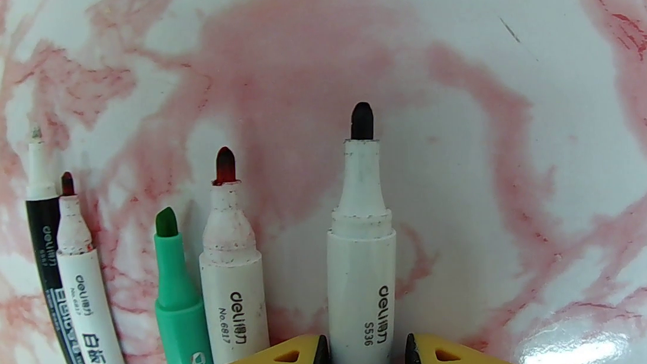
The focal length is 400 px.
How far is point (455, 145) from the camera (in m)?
0.09
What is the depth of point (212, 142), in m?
0.10
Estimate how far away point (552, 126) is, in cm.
8.3
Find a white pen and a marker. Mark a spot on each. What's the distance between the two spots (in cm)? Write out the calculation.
White pen: pixel (77, 254), depth: about 9.6 cm
Marker: pixel (361, 258), depth: about 7.5 cm
Gap in the image plane: about 9.0 cm
Depth gap = 9.6 - 7.5 = 2.1 cm
Total distance = sqrt(gap in the image plane^2 + depth gap^2) = sqrt(9.0^2 + 2.1^2) = 9.2 cm
